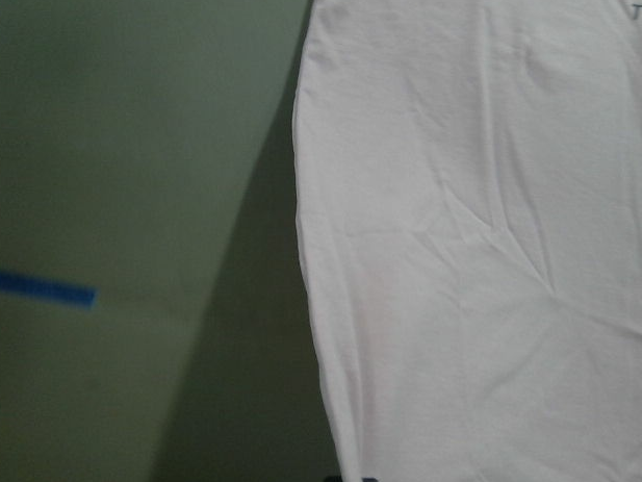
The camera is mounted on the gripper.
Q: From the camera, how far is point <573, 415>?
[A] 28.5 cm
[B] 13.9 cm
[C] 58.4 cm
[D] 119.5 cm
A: A
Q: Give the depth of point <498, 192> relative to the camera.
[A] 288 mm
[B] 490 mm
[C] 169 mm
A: A
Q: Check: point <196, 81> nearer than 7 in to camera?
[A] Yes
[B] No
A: B
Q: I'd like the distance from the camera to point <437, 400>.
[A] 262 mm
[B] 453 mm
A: A
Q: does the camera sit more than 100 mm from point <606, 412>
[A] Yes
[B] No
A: A
